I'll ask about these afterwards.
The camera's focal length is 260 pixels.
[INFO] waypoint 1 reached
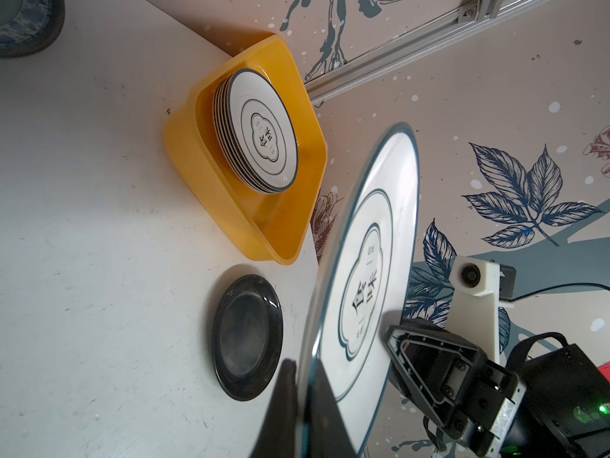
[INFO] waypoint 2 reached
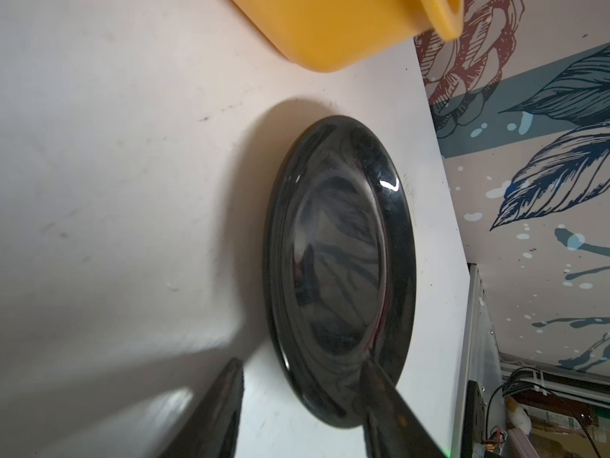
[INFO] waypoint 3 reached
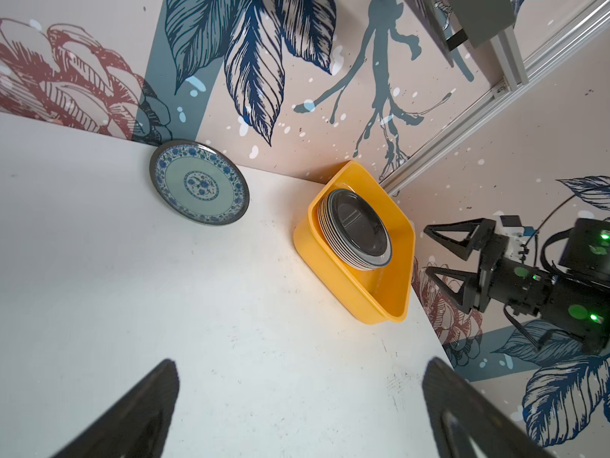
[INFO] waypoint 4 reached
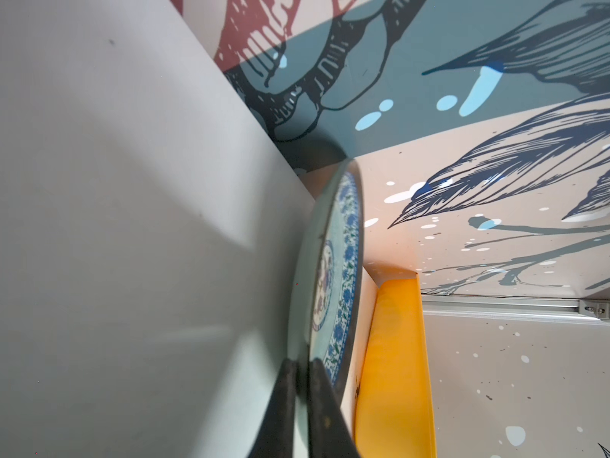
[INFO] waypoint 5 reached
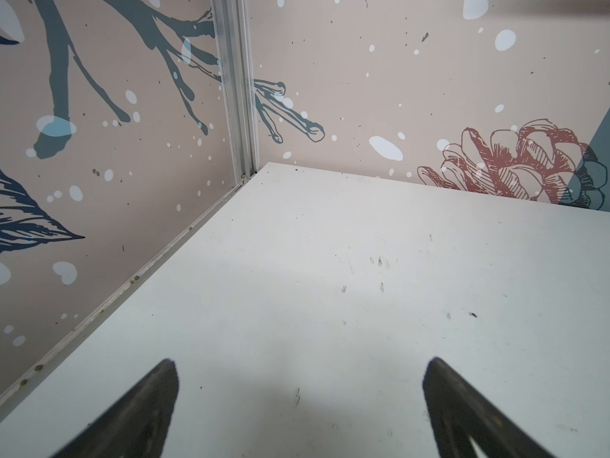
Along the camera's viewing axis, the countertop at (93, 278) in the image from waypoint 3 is 254mm out.
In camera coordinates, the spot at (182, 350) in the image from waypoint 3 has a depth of 277mm.
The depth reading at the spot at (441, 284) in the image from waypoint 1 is 564mm.
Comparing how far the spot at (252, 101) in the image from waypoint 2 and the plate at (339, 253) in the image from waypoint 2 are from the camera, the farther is the plate at (339, 253) in the image from waypoint 2.
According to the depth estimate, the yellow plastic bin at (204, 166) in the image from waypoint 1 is 272mm from the camera.
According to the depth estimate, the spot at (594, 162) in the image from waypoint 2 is 340mm from the camera.
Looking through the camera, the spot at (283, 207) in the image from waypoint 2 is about 96mm away.
